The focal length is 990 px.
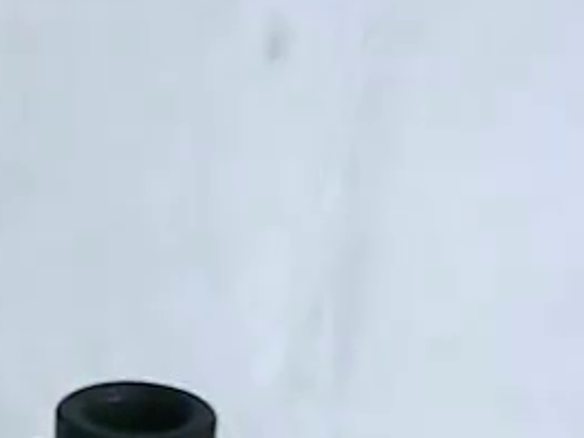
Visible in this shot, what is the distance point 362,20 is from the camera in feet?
1.100

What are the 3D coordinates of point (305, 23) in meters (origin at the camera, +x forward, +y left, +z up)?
(0.330, -0.004, 0.062)

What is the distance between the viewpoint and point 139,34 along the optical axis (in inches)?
12.37

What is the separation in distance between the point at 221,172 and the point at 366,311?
0.201 ft

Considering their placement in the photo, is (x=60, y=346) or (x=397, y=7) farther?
(x=397, y=7)

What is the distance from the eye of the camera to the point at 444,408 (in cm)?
30.3

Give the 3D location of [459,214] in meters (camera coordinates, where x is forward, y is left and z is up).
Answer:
(0.323, -0.052, 0.001)

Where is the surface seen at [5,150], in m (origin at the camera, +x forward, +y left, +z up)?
(0.291, 0.085, 0.021)

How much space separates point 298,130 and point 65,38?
0.254ft

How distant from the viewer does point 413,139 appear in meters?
0.327

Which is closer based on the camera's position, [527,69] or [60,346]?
[60,346]

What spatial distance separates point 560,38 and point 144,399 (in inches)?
10.18

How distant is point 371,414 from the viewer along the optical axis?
296mm

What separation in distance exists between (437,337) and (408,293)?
1.6 cm

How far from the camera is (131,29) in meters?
0.314

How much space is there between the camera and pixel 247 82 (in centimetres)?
31.9

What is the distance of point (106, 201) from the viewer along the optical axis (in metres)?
0.295

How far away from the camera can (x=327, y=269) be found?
1.007 ft

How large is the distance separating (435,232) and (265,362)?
6.9 centimetres

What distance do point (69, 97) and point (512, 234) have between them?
14.4cm
